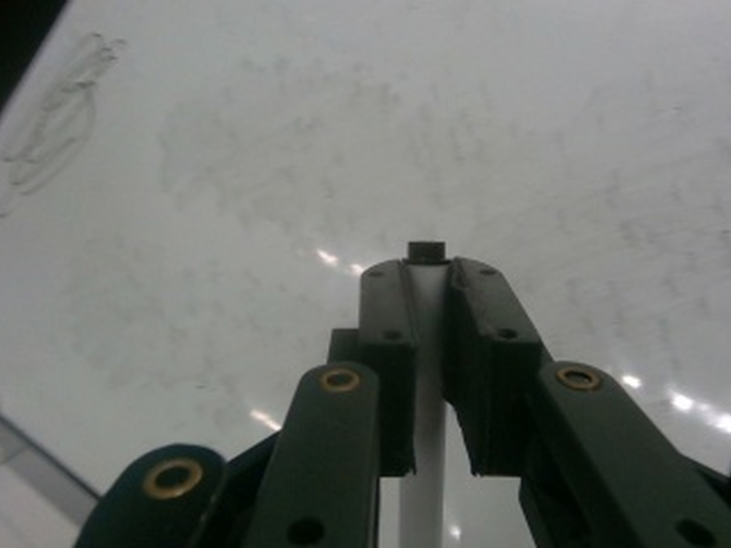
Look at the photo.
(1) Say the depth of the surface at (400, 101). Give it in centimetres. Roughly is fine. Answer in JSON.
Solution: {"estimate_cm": 21}
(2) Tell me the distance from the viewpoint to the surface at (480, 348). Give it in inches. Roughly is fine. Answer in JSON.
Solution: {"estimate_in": 3}
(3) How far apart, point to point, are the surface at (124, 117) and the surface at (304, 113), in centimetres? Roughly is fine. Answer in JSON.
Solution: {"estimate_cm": 11}
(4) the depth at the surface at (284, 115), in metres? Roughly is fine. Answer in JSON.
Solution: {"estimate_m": 0.23}
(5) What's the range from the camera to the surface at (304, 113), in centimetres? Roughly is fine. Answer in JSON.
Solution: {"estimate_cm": 23}
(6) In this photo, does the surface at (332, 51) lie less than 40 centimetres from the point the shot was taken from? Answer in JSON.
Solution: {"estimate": true}
